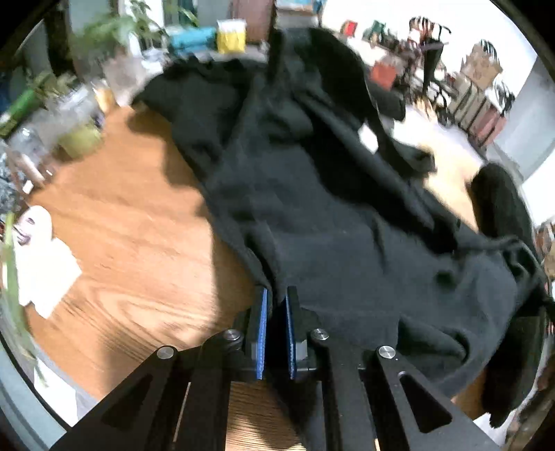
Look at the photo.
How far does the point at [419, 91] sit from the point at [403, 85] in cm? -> The distance of the point at [403, 85] from the point at [419, 91] is about 17 centimeters.
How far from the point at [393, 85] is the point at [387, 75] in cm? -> The point at [387, 75] and the point at [393, 85] are 21 centimeters apart.
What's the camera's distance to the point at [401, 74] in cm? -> Seen from the camera, the point at [401, 74] lies at a depth of 133 centimeters.
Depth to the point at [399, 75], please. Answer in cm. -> From the lens, the point at [399, 75] is about 135 centimeters away.
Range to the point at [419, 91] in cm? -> The point at [419, 91] has a depth from the camera of 135 centimeters.
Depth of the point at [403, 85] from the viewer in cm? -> The point at [403, 85] lies at roughly 141 centimeters from the camera.
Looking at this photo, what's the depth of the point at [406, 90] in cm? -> The camera sees the point at [406, 90] at a depth of 137 centimeters.
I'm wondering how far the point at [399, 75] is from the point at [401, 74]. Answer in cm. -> As the crow flies, the point at [401, 74] to the point at [399, 75] is 3 centimeters.
